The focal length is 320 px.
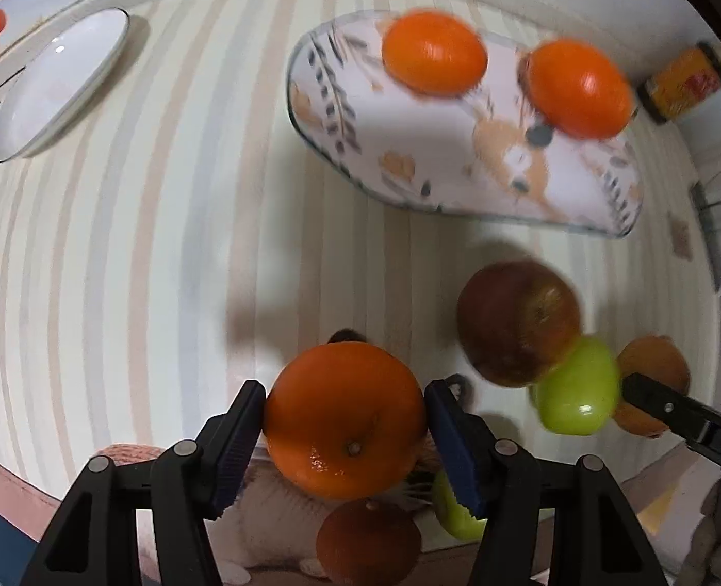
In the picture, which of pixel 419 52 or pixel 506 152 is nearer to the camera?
pixel 419 52

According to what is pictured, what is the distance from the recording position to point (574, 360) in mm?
134

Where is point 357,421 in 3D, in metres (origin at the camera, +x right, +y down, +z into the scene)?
(-0.001, 0.040, 0.093)

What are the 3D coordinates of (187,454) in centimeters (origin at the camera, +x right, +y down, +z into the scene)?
(-4.3, 4.1, 6.4)

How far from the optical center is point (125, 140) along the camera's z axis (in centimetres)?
15.4

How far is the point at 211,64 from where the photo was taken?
0.546ft

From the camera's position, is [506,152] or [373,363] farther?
[506,152]

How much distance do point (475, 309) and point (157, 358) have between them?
0.166 meters

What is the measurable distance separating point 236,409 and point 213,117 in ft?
0.575

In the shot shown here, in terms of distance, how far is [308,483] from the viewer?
3.64 inches

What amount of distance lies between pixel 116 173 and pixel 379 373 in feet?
0.666

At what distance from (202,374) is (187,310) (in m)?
0.035

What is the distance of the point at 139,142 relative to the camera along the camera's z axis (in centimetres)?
15.5

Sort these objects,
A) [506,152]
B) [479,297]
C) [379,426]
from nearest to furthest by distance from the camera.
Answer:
[379,426] < [479,297] < [506,152]

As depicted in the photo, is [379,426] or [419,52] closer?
[379,426]

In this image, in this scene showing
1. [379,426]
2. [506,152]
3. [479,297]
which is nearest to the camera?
[379,426]

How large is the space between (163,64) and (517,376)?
0.310 m

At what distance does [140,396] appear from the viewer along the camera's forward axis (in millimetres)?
143

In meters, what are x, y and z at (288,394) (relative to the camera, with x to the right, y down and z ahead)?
(-0.024, 0.034, 0.101)

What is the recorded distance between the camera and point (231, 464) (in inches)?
2.81

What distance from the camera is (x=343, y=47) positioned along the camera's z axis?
0.531 feet

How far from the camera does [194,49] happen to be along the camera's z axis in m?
0.166

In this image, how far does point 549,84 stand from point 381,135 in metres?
0.122
